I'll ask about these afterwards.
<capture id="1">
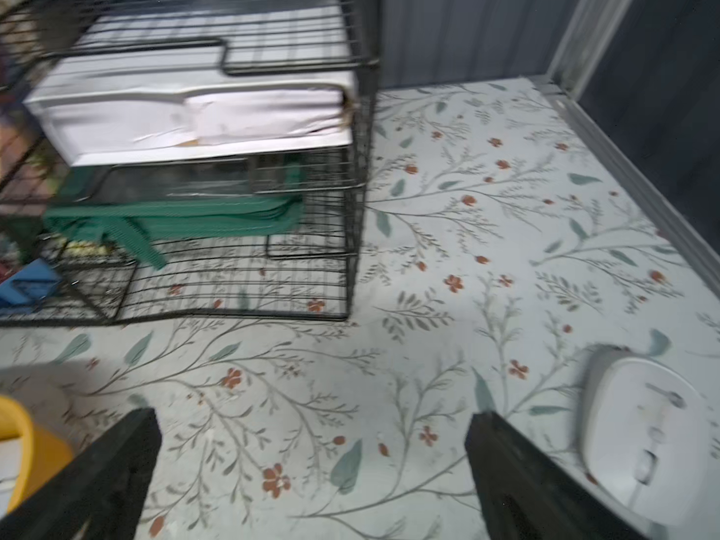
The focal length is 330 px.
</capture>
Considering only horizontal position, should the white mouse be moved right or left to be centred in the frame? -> left
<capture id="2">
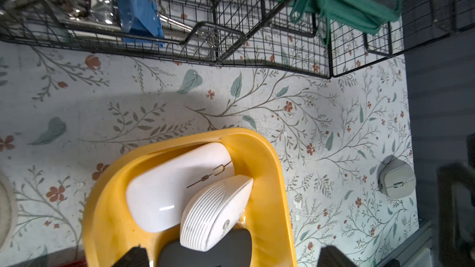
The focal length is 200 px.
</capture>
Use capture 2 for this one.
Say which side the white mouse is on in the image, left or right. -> left
